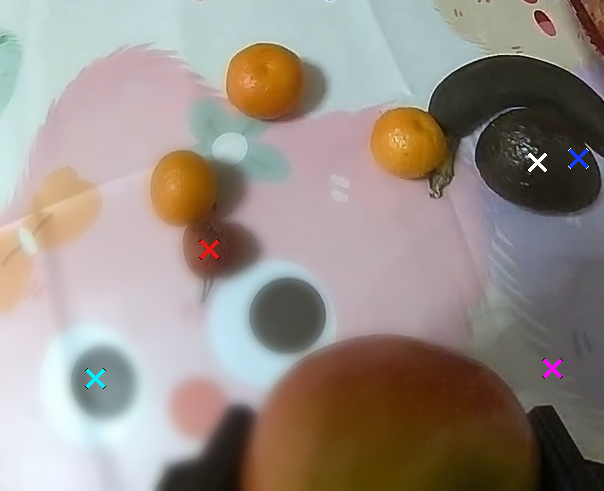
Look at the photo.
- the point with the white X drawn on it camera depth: 243mm
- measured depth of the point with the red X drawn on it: 251mm
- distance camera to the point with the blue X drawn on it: 248mm
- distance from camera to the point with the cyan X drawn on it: 262mm
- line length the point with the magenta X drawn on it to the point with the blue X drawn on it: 122mm
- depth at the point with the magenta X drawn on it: 259mm
